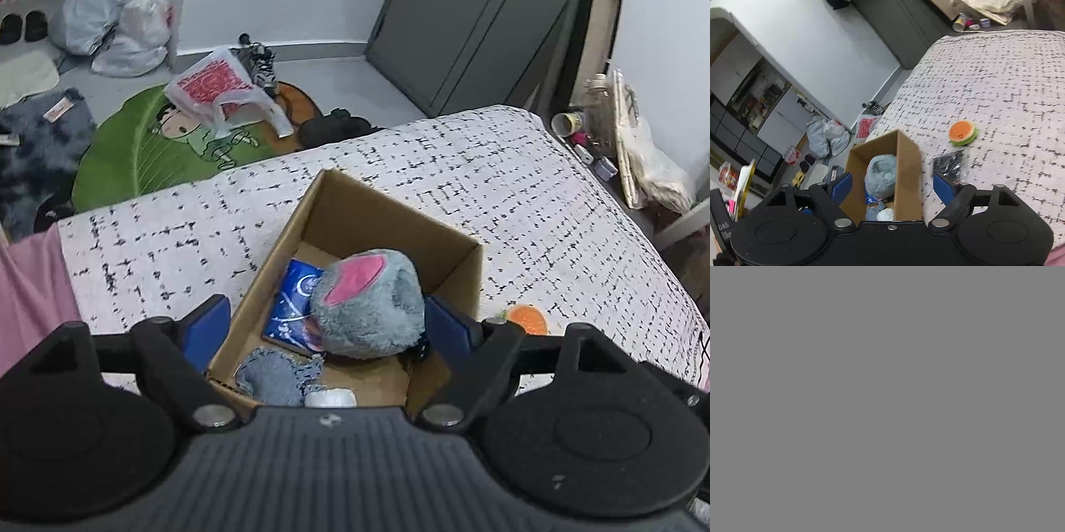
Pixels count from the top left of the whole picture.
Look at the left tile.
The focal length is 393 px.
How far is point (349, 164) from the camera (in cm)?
45.1
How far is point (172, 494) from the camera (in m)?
0.039
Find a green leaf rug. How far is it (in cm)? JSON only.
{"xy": [144, 158], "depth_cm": 92.3}
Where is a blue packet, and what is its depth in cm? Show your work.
Location: (294, 305)
Endpoints: (289, 348), (318, 268)
Span in pixels = √((318 - 289)² + (348 - 268)²) = 85 px
Actual span ≈ 6.7 cm
Depth = focal length · actual span / span in pixels = 393 · 6.7 / 85 = 31.0 cm
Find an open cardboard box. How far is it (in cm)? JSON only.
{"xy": [460, 273], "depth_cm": 31.2}
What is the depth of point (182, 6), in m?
1.042
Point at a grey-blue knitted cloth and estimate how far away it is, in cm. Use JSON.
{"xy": [276, 376], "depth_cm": 25.4}
